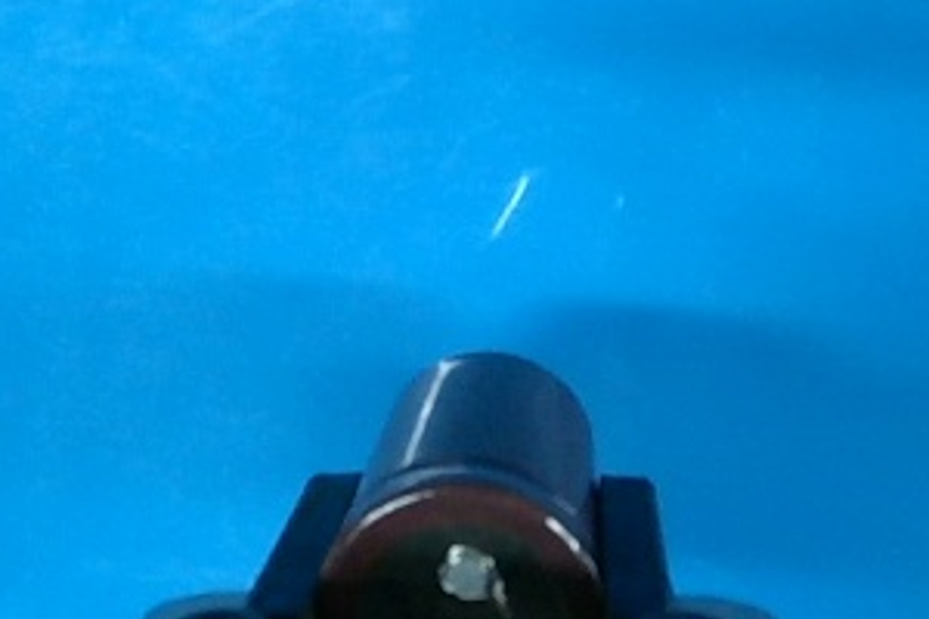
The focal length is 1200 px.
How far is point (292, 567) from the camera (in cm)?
13.5
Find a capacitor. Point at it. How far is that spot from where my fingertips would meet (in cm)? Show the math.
Where the fingertips would meet: at (476, 590), depth ≈ 16.4 cm
Capacitor: at (462, 595), depth ≈ 12.5 cm
Ahead = object depth - fingertip depth = 12.5 - 16.4 = -3.9 cm
Right of the fingertips ≈ 0.1 cm
Down from the fingertips ≈ -1.4 cm
Straight-line distance = sqrt(ahead^2 + right^2 + down^2) = sqrt((-3.9)^2 + 0.1^2 + (-1.4)^2) = 4.1 cm
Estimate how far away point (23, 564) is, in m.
0.215
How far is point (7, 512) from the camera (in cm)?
21.3
